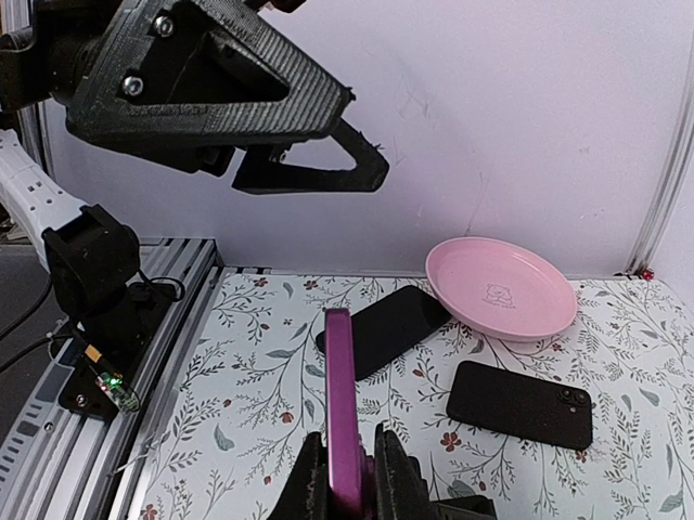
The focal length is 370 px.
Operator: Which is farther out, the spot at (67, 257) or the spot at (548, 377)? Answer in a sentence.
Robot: The spot at (548, 377) is deeper.
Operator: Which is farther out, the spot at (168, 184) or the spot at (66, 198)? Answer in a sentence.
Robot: The spot at (168, 184) is deeper.
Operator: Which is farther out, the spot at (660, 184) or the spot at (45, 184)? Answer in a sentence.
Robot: The spot at (660, 184) is deeper.
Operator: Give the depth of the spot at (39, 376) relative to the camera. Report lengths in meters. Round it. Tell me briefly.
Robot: About 0.29 meters from the camera.
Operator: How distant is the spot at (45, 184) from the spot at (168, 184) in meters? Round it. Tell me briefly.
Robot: Approximately 0.22 meters.
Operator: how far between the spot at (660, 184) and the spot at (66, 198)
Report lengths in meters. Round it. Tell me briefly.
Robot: Approximately 0.81 meters.
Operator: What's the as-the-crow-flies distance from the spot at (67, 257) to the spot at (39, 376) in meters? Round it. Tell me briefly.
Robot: ~0.18 meters
